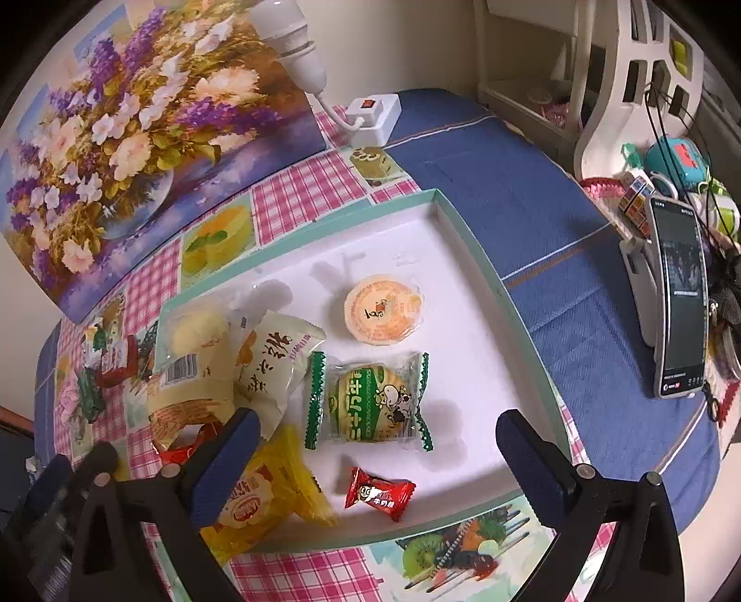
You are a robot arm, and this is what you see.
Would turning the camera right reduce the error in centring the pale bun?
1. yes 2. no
2
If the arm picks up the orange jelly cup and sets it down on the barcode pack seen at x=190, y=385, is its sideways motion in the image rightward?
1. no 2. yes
1
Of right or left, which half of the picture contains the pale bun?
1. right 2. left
2
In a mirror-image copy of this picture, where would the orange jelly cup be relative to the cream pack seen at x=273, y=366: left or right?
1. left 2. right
1
